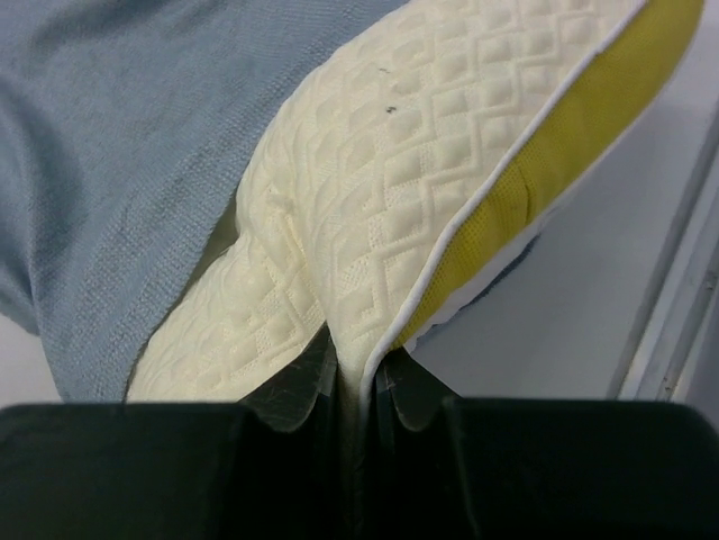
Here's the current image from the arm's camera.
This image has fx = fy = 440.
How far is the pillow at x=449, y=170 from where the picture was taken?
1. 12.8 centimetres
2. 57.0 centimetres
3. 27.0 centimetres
1.
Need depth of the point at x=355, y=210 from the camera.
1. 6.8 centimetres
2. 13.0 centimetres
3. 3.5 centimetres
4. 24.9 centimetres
2.
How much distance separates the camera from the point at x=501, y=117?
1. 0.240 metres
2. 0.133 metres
2.
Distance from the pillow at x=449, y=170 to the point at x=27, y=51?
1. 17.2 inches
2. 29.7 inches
1.
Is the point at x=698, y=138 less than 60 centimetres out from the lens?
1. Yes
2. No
1.
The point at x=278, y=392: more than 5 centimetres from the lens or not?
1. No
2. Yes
2.
